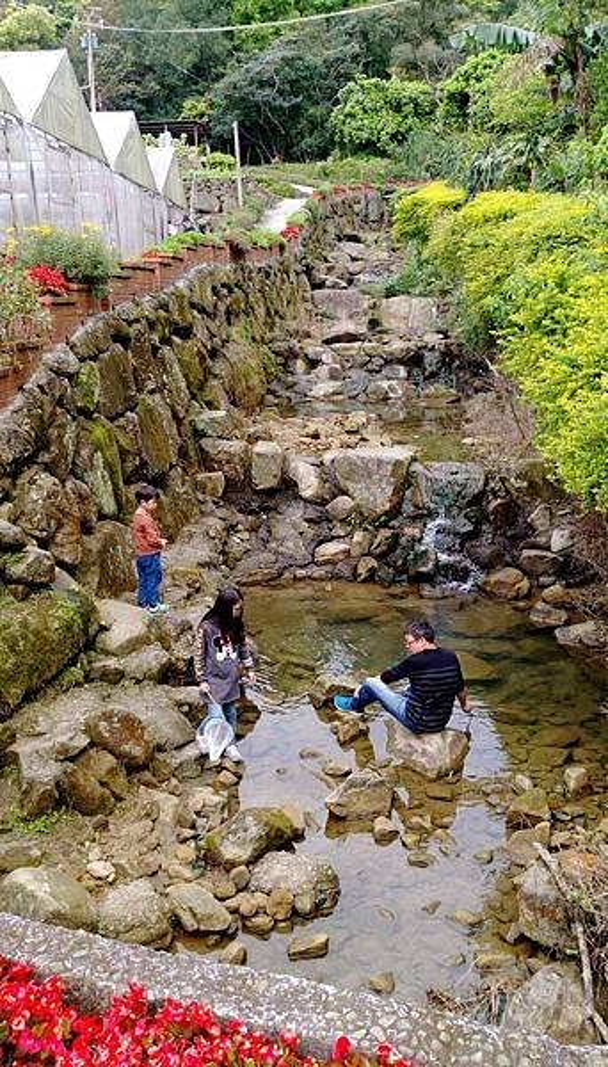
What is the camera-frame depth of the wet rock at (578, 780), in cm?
817.2
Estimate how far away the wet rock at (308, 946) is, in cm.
626.0
